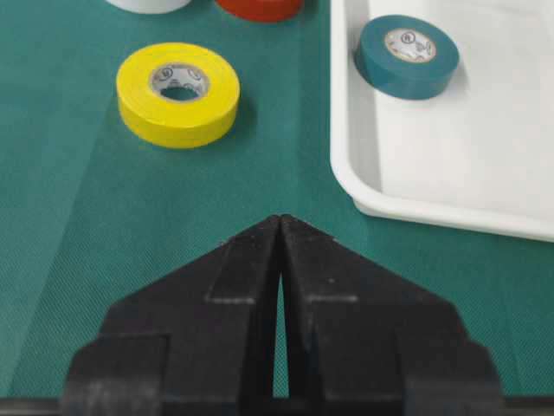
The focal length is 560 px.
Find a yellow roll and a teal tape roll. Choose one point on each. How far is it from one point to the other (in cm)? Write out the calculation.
Yellow roll: at (162, 120), depth ≈ 31.7 cm
Teal tape roll: at (404, 55), depth ≈ 38.3 cm
Offset in the image plane ≈ 16.2 cm
Depth offset = 38.3 − 31.7 = 6.6 cm
Straight-line distance = √(offset in the image plane² + depth offset²) = √(16.2² + 6.6²) = 17.5 cm
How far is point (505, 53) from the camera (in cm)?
43.2
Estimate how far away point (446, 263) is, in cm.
31.2
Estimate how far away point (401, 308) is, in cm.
8.3
